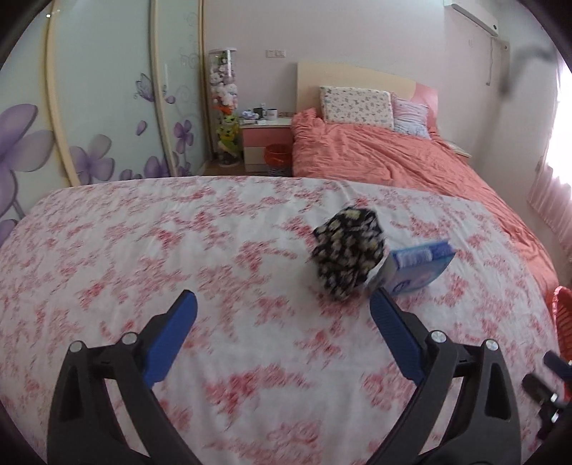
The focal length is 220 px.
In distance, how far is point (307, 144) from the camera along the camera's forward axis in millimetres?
1215

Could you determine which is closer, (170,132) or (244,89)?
(170,132)

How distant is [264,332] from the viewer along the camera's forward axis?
0.503 ft

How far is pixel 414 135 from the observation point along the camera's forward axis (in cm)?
158.1

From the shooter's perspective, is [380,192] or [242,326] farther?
[380,192]

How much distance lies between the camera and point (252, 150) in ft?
5.751

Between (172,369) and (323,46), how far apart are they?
2.248m

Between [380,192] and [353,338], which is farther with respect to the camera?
[380,192]

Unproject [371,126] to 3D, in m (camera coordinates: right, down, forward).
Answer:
(0.729, -0.901, 1.590)

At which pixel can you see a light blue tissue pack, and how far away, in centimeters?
(418, 264), 13.8 centimeters

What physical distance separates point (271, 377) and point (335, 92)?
196.2 cm

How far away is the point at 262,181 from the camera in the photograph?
0.322 meters

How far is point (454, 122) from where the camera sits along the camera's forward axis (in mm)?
1741

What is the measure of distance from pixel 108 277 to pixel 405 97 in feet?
7.830

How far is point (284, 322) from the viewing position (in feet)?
0.525

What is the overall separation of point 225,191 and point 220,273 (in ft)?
0.480

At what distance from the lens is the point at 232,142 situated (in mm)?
1881

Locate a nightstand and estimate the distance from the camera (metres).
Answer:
(266,139), 1.683 metres

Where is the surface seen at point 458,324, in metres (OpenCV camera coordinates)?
(0.163, 0.085, 0.145)
